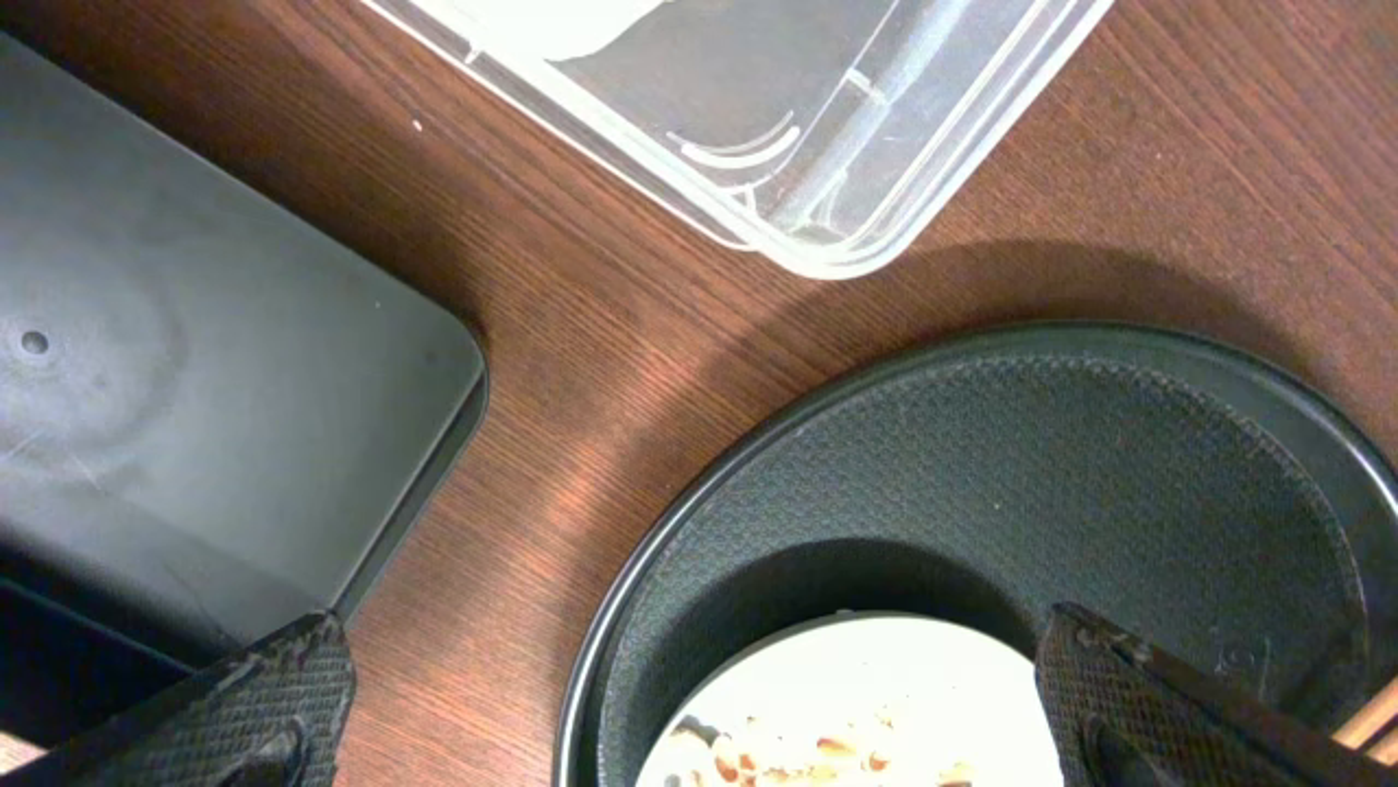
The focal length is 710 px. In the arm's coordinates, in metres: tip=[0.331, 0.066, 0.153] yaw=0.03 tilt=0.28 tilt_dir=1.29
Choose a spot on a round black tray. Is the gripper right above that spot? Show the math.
Round black tray: at (1095, 466)
Going straight down, the gripper lands at: (658, 400)
Error right in the picture ≈ 0.169 m
Error up in the picture ≈ -0.027 m
Picture right, in the arm's axes = (cos(yaw), sin(yaw)) = (cos(0.03), sin(0.03)) = (1.000, 0.030)
Picture up, in the arm's axes = (-sin(yaw), cos(yaw)) = (-0.030, 1.000)
Move = error right · picture right + error up · picture up = 0.169 · (1.000, 0.030) + (-0.027) · (-0.030, 1.000) = (0.170, -0.022) m
New position = tip + move = (0.331, 0.066) + (0.170, -0.022) = (0.501, 0.044) m
Length of the move = √(0.170² + (-0.022)²) = 0.171 m
Lined up (within 0.02 m)? 0.171 ≥ 0.02, so no
